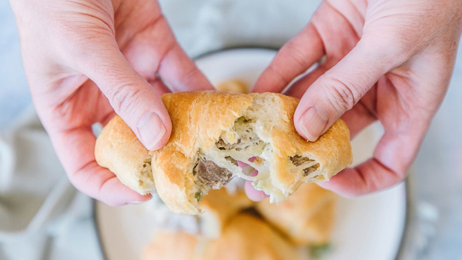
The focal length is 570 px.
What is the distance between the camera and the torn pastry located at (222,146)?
Depth: 0.276 m.
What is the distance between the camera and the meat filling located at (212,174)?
Depth: 0.279 m.
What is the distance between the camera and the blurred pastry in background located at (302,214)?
Depth: 0.405 m.
